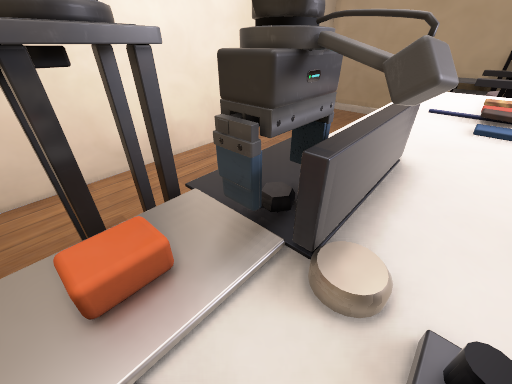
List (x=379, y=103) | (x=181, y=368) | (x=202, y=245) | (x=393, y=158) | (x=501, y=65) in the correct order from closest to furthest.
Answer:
(x=181, y=368) < (x=202, y=245) < (x=393, y=158) < (x=501, y=65) < (x=379, y=103)

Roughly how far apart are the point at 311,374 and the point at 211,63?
8.023ft

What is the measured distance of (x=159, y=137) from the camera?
384mm

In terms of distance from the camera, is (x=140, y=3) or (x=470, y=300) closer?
(x=470, y=300)

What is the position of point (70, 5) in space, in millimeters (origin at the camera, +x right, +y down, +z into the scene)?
(-208, -209, 265)

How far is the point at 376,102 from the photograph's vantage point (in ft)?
11.206

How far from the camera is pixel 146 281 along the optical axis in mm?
159

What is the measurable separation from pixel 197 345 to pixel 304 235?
103 mm

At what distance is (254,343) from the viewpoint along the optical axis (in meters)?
0.140

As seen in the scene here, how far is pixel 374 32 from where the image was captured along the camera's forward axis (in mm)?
3106

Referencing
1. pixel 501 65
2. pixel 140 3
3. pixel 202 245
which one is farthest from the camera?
pixel 501 65

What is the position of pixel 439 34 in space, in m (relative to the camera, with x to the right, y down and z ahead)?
(2.105, -1.807, 2.710)

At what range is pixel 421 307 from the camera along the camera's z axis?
0.159 metres

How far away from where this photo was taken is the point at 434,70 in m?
0.105

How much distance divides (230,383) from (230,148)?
0.142 meters

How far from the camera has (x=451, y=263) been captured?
191mm

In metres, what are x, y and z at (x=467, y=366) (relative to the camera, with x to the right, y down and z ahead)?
(0.090, 0.074, 0.100)

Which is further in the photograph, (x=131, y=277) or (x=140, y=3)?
(x=140, y=3)

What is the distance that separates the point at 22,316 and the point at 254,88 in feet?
0.668

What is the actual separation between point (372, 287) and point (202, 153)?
2.221 m

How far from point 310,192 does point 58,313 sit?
0.178m

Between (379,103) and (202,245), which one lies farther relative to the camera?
(379,103)

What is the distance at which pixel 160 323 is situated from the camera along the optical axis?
0.465 ft
